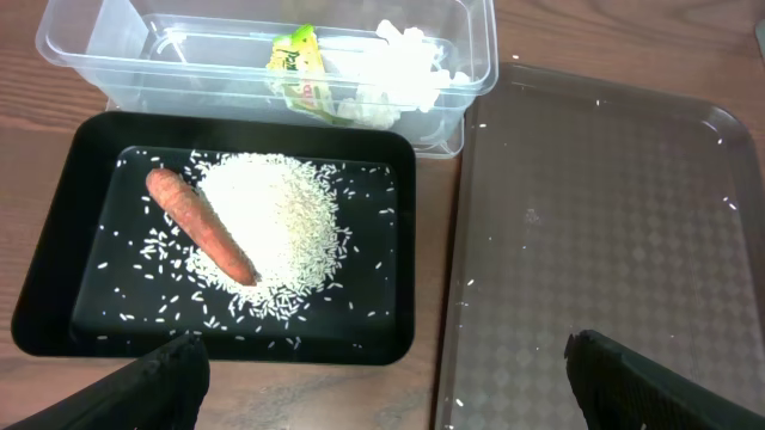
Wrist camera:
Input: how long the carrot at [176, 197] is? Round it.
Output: About 0.12m.
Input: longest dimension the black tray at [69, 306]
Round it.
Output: About 0.28m.
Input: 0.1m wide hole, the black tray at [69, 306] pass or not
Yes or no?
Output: No.
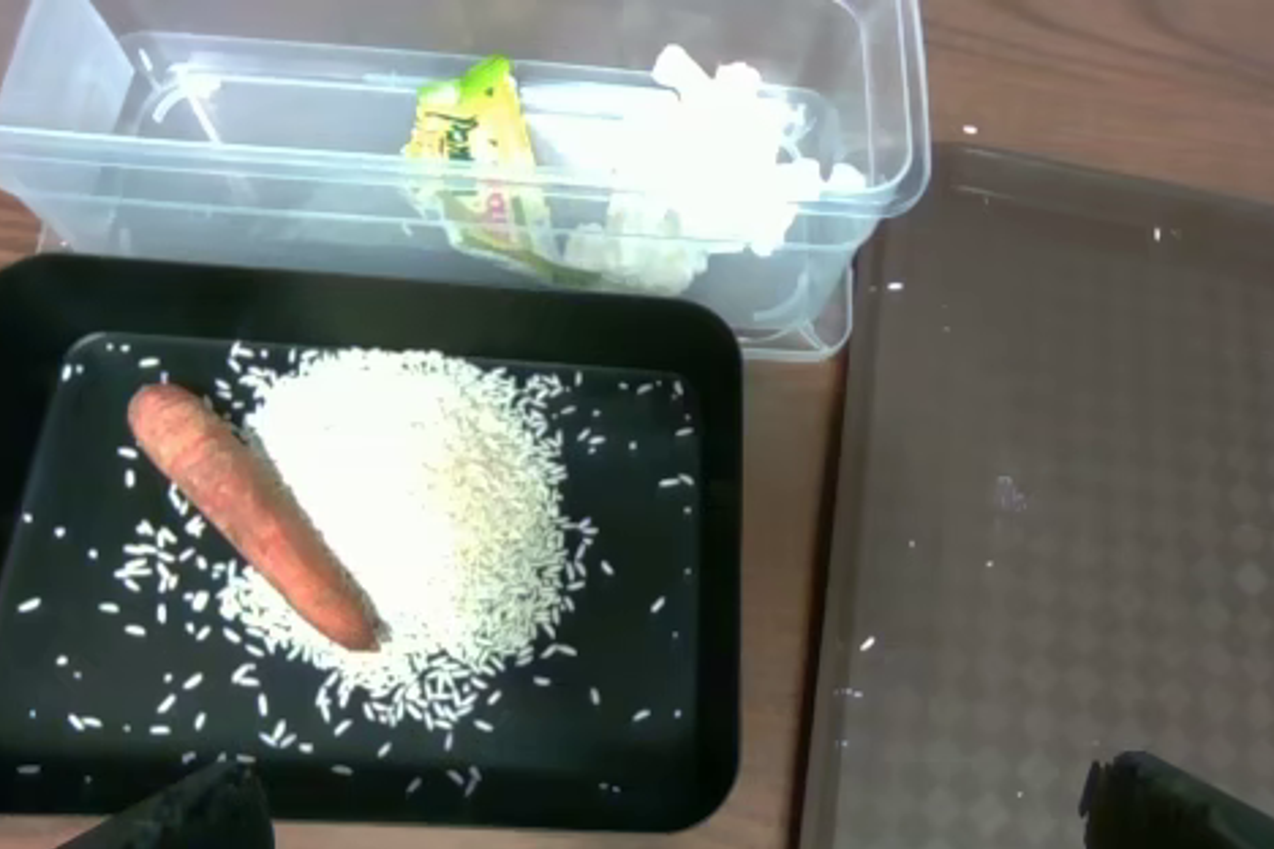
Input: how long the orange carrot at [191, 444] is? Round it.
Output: About 0.12m.
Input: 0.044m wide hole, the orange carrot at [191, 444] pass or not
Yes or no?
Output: Yes.
